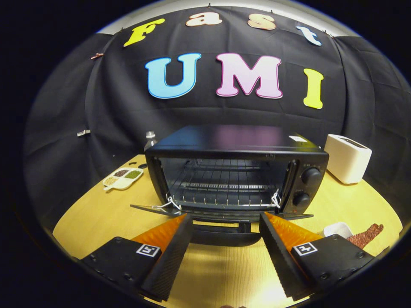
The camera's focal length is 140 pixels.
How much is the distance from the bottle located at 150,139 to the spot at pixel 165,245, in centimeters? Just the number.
38.7
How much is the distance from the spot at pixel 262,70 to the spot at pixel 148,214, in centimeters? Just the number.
86.6
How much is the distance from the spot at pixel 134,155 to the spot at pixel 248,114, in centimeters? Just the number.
73.7
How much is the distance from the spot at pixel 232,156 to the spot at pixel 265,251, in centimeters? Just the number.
21.7
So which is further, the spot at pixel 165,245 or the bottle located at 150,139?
bottle located at 150,139
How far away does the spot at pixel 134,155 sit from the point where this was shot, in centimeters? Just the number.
82.4
